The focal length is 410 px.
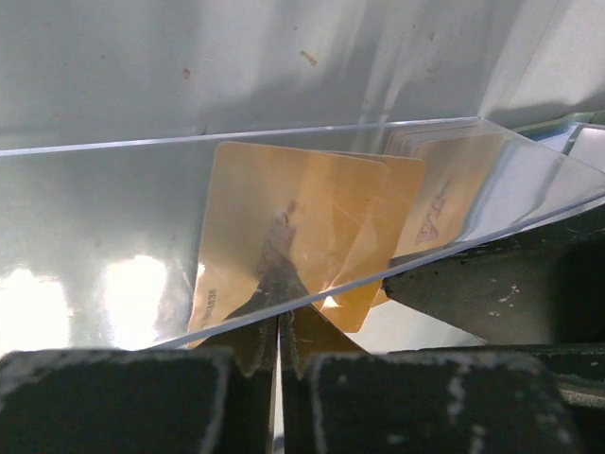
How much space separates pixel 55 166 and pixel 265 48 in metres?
0.059

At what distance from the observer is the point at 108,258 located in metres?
0.115

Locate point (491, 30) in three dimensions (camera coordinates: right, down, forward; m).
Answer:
(0.070, -0.073, 0.153)

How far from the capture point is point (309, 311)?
102 millimetres

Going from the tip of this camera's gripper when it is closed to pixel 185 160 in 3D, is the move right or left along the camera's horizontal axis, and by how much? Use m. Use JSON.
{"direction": "left", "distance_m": 0.024}

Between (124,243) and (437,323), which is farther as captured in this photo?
(437,323)

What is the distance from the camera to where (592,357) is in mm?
98

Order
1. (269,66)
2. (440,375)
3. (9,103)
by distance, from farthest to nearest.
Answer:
(269,66)
(9,103)
(440,375)

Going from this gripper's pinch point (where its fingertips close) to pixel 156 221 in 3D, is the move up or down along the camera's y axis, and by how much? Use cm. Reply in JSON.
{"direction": "up", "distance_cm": 2.1}

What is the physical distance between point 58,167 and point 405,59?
11.0cm

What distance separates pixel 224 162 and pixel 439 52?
86mm

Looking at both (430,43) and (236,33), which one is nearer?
(236,33)

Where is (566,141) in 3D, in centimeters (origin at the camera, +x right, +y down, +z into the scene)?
(14.9, -4.8, 23.5)

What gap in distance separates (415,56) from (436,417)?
0.435ft

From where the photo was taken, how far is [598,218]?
0.136 m

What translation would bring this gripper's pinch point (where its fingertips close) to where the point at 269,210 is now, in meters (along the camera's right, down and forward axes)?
(-0.002, -0.025, -0.012)

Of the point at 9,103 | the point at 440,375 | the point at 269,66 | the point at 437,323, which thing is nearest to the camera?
the point at 440,375

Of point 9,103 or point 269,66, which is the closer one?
point 9,103

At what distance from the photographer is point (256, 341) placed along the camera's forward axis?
0.082 meters

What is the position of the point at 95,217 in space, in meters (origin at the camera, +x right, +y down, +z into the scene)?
(-0.055, -0.003, 0.105)

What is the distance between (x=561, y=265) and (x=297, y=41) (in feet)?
0.360

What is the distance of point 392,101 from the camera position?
14.5cm

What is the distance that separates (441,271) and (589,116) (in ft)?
0.549

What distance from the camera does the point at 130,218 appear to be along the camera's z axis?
4.39 inches

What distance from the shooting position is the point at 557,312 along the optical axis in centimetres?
14.4

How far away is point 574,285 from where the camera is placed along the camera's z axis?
138 millimetres

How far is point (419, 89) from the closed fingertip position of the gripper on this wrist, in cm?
8.6
